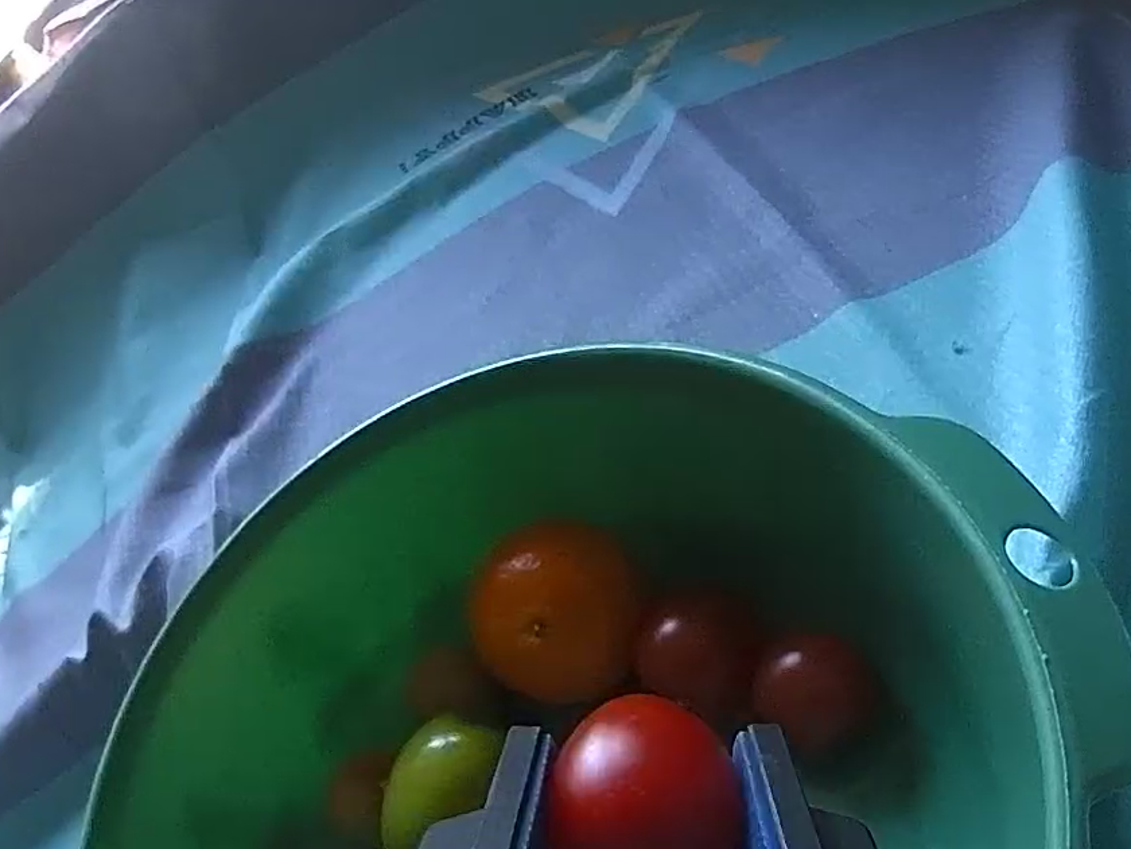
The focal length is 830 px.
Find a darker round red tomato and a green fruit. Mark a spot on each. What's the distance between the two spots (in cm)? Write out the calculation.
Darker round red tomato: pixel (811, 685), depth: about 16.9 cm
Green fruit: pixel (444, 770), depth: about 18.1 cm
Gap across the image: about 8.4 cm
Depth gap = 18.1 - 16.9 = 1.2 cm
Total distance = sqrt(gap across the image^2 + depth gap^2) = sqrt(8.4^2 + 1.2^2) = 8.5 cm
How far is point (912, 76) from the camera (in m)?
0.315
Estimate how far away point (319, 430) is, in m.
0.322
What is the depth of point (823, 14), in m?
0.367
